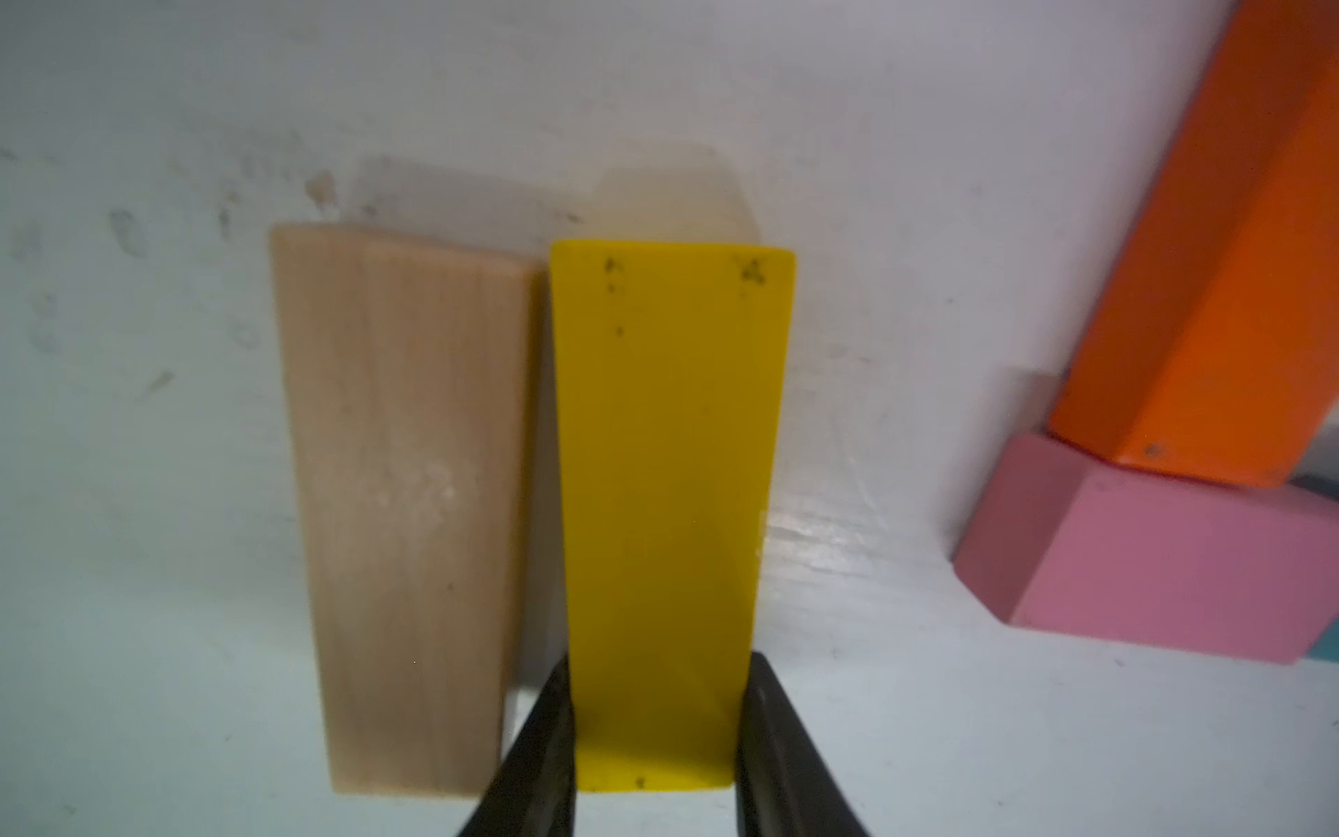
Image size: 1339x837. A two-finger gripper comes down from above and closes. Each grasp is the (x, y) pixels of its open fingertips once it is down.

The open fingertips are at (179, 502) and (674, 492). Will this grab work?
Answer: Yes

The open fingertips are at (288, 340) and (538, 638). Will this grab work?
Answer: No

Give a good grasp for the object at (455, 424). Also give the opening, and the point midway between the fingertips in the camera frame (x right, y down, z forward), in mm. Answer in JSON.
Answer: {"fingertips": [[250, 508], [601, 562]], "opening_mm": 53, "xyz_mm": [-36, 18, 74]}

